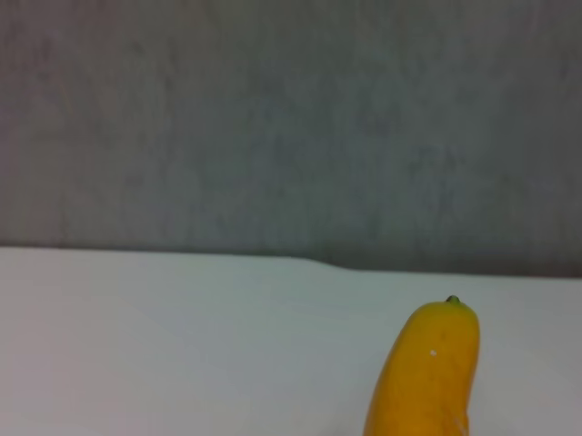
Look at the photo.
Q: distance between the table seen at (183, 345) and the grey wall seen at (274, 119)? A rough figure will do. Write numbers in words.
twenty-one centimetres
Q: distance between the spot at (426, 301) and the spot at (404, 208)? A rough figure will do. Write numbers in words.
ten centimetres
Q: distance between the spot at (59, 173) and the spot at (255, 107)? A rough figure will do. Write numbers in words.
seventeen centimetres
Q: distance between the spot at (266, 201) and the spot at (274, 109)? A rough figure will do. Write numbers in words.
eight centimetres
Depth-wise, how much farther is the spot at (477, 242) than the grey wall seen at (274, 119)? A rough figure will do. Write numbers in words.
eight centimetres
